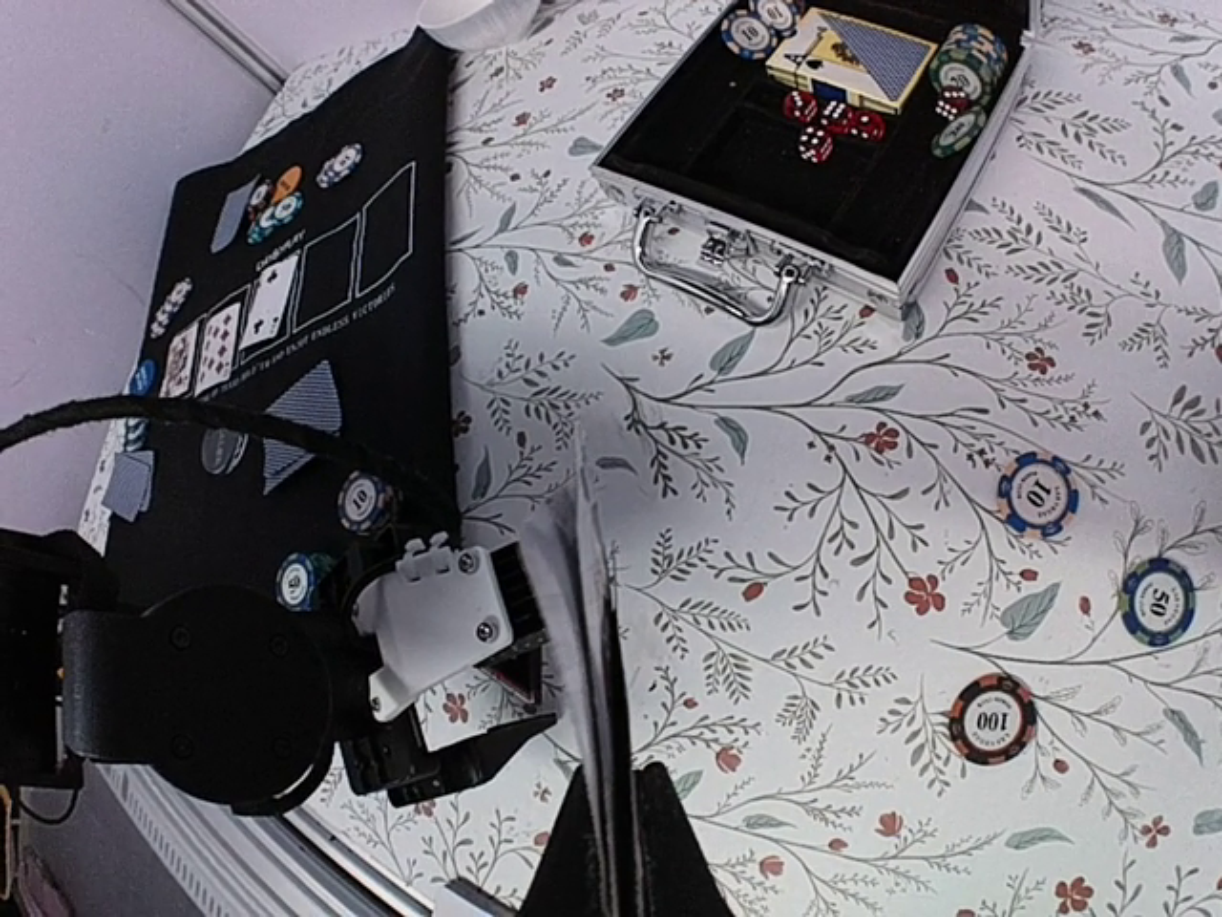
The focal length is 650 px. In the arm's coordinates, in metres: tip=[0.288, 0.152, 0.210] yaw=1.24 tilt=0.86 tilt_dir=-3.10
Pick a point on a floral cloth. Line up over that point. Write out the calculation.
Floral cloth: pixel (821, 572)
Spot straight below the gripper: (797, 709)
Gap right in the picture ~ 0.016 m
Gap up in the picture ~ 0.061 m
Picture right, in the arm's axes = (cos(yaw), sin(yaw)) = (cos(1.24), sin(1.24)) = (0.325, 0.946)
Picture up, in the arm's axes = (-sin(yaw), cos(yaw)) = (-0.946, 0.325)
Move = gap right * picture right + gap up * picture up = 0.016 * (0.325, 0.946) + 0.061 * (-0.946, 0.325) = (-0.053, 0.035) m
Target = tip + move = (0.288, 0.152) + (-0.053, 0.035) = (0.235, 0.187) m
Length of the move = sqrt((-0.053)**2 + 0.035**2) = 0.064 m
Lined up to begin with (within 0.02 m)? 0.064 >= 0.02, so no
